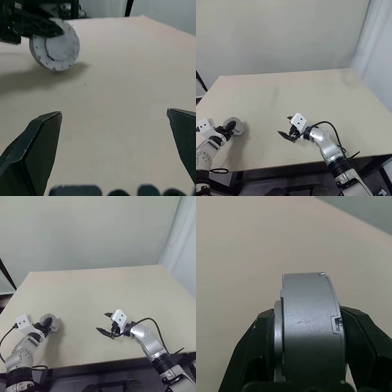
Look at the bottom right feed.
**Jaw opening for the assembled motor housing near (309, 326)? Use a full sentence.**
Width-wise, the assembled motor housing near (309, 326) comes in at 3.3 cm.

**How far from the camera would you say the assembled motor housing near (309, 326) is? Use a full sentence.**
The assembled motor housing near (309, 326) sits 7.7 cm from the camera.

